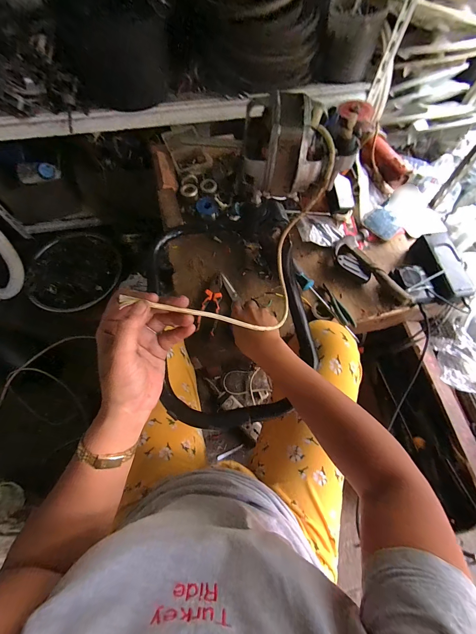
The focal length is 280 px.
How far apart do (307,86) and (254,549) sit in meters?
1.00

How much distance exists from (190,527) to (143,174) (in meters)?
1.01

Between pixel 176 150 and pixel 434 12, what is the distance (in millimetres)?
730

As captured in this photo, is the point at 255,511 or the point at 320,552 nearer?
the point at 255,511

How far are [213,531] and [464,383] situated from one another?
0.69 m

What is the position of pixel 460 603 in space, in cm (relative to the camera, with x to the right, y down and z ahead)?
(15.9, 20.5, 20.1)

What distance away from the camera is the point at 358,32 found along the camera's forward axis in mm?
674

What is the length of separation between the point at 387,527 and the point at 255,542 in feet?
0.45

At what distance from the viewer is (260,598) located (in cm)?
21.7

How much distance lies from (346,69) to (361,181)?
304mm

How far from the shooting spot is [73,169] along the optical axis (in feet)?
2.98

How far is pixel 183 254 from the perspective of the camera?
2.142 feet

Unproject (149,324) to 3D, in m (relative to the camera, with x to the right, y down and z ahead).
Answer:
(-0.095, 0.008, 0.301)

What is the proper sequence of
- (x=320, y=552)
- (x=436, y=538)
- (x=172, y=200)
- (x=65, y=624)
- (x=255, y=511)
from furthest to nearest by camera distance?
(x=172, y=200) → (x=320, y=552) → (x=255, y=511) → (x=436, y=538) → (x=65, y=624)

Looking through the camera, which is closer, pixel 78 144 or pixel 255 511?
pixel 255 511

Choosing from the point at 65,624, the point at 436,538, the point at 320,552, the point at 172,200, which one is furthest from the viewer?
the point at 172,200

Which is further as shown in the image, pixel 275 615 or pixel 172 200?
pixel 172 200

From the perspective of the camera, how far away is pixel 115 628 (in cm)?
19.6

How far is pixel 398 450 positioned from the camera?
1.041 ft

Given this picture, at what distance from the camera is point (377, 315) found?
1.988ft

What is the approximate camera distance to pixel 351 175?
71.0 centimetres

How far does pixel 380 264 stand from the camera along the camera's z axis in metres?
0.66

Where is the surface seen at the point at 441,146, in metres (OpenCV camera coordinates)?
(0.633, -0.528, 0.874)
